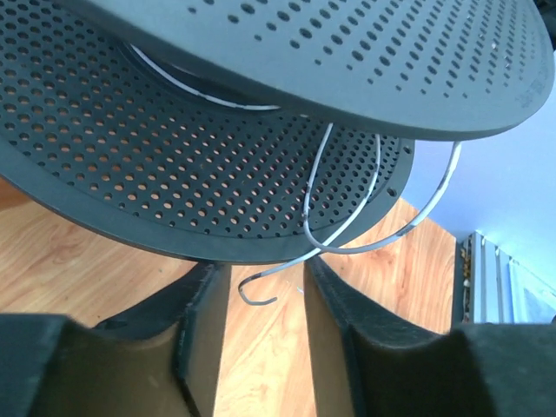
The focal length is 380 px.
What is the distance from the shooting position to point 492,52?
3.65 inches

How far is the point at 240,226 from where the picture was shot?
0.117 m

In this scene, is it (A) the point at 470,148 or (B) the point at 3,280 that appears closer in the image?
(B) the point at 3,280

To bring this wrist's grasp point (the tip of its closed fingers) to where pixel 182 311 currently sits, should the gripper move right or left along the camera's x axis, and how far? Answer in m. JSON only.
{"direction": "left", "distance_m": 0.017}

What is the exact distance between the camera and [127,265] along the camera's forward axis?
0.307 m

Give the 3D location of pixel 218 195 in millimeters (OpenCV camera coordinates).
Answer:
(-19, -4, 120)

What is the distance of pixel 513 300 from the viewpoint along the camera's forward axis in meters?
0.564

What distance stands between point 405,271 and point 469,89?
0.436 m

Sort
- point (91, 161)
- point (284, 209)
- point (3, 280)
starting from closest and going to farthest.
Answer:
1. point (91, 161)
2. point (284, 209)
3. point (3, 280)

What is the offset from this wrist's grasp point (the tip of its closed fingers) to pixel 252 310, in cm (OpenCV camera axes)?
(-1.9, 7.2, 18.8)

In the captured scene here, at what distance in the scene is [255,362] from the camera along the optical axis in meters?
0.306

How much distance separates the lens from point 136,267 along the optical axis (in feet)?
1.020

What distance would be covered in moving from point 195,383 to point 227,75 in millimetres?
67

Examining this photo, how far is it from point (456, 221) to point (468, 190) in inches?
2.53

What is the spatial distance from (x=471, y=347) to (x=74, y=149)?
0.107 metres

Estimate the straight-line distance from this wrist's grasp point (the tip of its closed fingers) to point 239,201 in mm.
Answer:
37

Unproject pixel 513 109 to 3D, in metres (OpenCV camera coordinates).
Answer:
(0.052, -0.022, 0.083)

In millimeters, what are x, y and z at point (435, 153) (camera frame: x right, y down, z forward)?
(258, -91, 621)

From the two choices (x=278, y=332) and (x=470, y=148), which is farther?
(x=470, y=148)

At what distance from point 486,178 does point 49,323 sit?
2.236 ft

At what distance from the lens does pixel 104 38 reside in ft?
0.421

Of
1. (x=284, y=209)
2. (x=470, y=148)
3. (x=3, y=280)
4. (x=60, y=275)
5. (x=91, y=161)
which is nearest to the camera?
(x=91, y=161)

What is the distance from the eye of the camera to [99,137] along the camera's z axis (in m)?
0.111

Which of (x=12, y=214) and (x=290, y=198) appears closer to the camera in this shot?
(x=290, y=198)

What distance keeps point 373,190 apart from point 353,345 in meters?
0.092

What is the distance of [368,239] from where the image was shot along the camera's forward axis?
490 mm

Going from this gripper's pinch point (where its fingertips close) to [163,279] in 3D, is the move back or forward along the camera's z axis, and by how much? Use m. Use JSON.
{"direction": "forward", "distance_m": 0.167}
